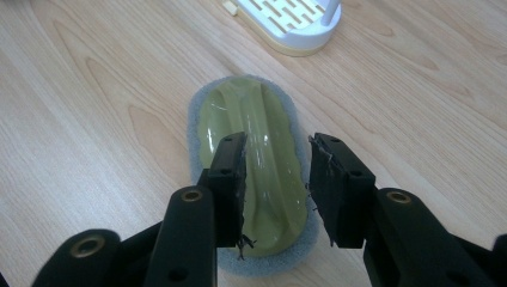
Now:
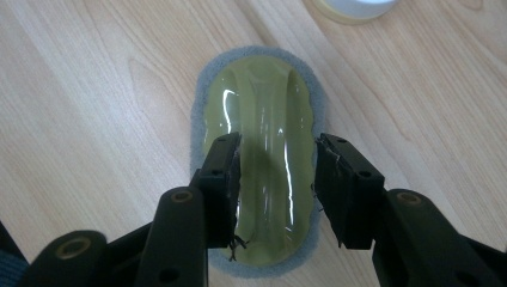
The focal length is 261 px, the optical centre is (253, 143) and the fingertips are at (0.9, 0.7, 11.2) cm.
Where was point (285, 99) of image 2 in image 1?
[263, 107]
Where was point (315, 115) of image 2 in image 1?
[289, 118]
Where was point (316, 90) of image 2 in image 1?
[286, 100]
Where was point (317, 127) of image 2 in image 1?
[293, 128]
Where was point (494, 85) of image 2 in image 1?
[423, 82]
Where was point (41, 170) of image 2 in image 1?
[47, 214]
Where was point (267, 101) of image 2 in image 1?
[249, 108]
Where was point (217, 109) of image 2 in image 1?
[208, 126]
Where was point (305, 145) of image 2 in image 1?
[287, 147]
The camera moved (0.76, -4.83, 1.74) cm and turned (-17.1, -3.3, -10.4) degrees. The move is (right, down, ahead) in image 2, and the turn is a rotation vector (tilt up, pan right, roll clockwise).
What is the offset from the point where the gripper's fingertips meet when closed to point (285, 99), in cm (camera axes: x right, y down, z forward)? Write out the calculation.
In image 1: (263, 107)
Lens distortion: small
Corrected for the turn = (263, 107) rotated by (17.1, 3.3, 10.4) degrees = (294, 26)
Disparity in y = 26 - 99 = -73 px
Pixels from centre = 26 - 143 = -117 px
Depth = (focal length * move down - pixels from centre * move ahead) / disparity = (261 * (-4.83) - (-117) * 1.74) / (-73) = (-1260.63 - (-203.58)) / (-73) = -1057.05 / (-73) = 14.5 cm
Right of the camera = (x - centre x) * depth / focal length = (285 - 253) * 14.5 / 261 = 1.8 cm
Down from the camera = (y - centre y) * depth / focal length = (99 - 143) * 14.5 / 261 = -2.4 cm
From the fingertips = (right, down, depth) - fingertips = (1.8, -2.4, 14.5) - (0.9, 0.7, 11.2) = (0.9, -3.1, 3.3) cm
If I closed now, would that point be between the fingertips? no
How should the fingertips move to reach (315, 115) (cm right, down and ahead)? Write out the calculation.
In image 1: (289, 118)
Lens distortion: small
Corrected for the turn = (289, 118) rotated by (17.1, 3.3, 10.4) degrees = (320, 43)
Disparity in y = 43 - 115 = -72 px
Pixels from centre = 43 - 143 = -100 px
Depth = (focal length * move down - pixels from centre * move ahead) / disparity = (261 * (-4.83) - (-100) * 1.74) / (-72) = (-1260.63 - (-174)) / (-72) = -1086.63 / (-72) = 15.1 cm
Right of the camera = (x - centre x) * depth / focal length = (315 - 253) * 15.1 / 261 = 3.6 cm
Down from the camera = (y - centre y) * depth / focal length = (115 - 143) * 15.1 / 261 = -1.6 cm
From the fingertips = (right, down, depth) - fingertips = (3.6, -1.6, 15.1) - (0.9, 0.7, 11.2) = (2.7, -2.3, 3.9) cm
If I closed now, would that point be between the fingertips? no
